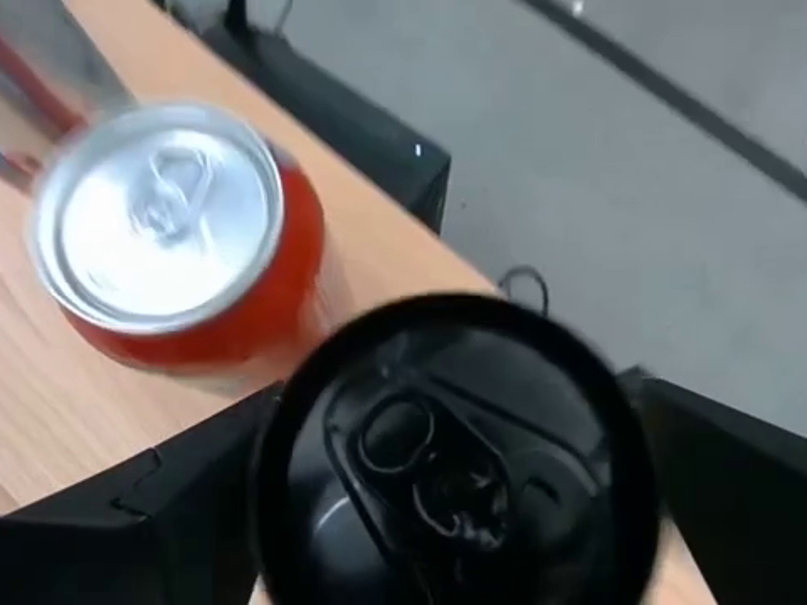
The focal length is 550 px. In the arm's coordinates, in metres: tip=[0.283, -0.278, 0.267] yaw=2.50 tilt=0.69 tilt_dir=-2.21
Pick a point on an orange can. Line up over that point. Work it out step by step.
Orange can: at (175, 236)
Going straight down, the gripper lands at: (474, 397)
Offset right in the picture ≈ -0.064 m
Offset up in the picture ≈ 0.034 m
Picture right, in the arm's axes = (cos(yaw), sin(yaw)) = (cos(2.50), sin(2.50)) = (-0.801, 0.598)
Picture up, in the arm's axes = (-sin(yaw), cos(yaw)) = (-0.598, -0.801)
Move = offset right × picture right + offset up × picture up = -0.064 × (-0.801, 0.598) + 0.034 × (-0.598, -0.801) = (0.031, -0.066) m
Goal = tip + move = (0.283, -0.278) + (0.031, -0.066) = (0.314, -0.344) m
Distance to move = √(0.031² + (-0.066)²) = 0.073 m
Lined up before moving (within 0.02 m)? 0.073 ≥ 0.02, so no
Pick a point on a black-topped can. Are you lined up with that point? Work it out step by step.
Black-topped can: at (453, 457)
Going straight down, the gripper lands at: (474, 397)
Offset right in the picture ≈ -0.006 m
Offset up in the picture ≈ -0.013 m
Picture right, in the arm's axes = (cos(yaw), sin(yaw)) = (cos(2.50), sin(2.50)) = (-0.801, 0.598)
Picture up, in the arm's axes = (-sin(yaw), cos(yaw)) = (-0.598, -0.801)
Move = offset right × picture right + offset up × picture up = -0.006 × (-0.801, 0.598) + (-0.013) × (-0.598, -0.801) = (0.013, 0.007) m
Goal = tip + move = (0.283, -0.278) + (0.013, 0.007) = (0.296, -0.271) m
Distance to move = √(0.013² + 0.007²) = 0.015 m
Lined up (within 0.02 m)? 0.015 < 0.02, so yes
